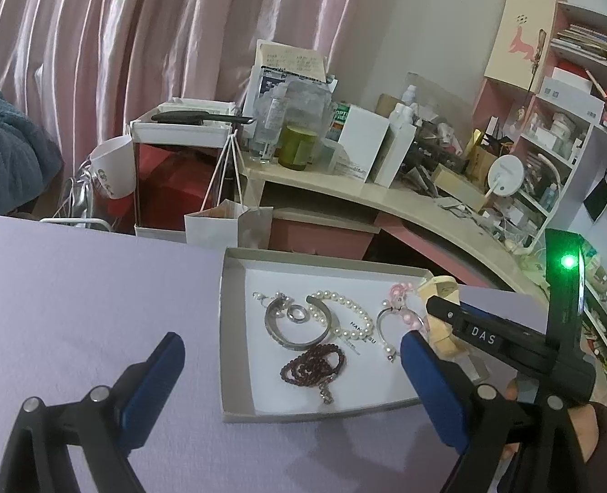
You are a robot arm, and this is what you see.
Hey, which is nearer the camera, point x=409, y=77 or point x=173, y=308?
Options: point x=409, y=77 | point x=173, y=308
point x=173, y=308

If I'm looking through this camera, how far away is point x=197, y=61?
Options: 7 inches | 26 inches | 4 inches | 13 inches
26 inches

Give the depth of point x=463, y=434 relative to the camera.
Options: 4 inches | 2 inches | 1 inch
2 inches

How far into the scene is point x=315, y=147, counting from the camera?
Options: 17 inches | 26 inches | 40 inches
26 inches

